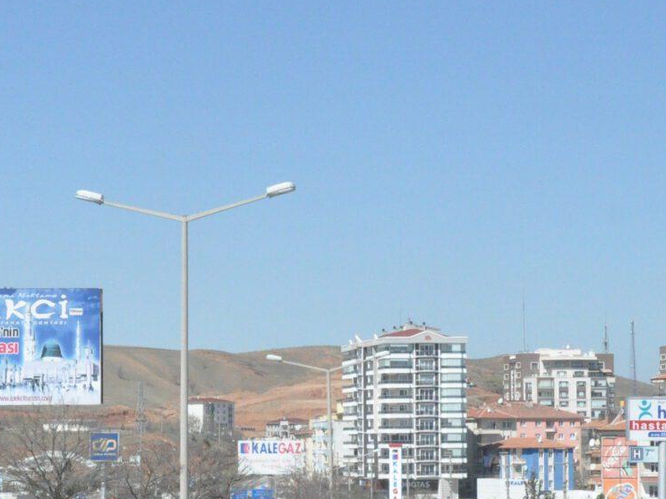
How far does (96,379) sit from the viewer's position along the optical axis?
5467 cm

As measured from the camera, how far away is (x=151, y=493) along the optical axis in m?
63.8

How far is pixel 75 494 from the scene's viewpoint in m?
33.9

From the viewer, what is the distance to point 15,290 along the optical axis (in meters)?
54.5

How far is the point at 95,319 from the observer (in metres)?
54.7

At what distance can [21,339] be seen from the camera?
54.0m

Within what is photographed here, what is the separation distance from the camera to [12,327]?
177 ft
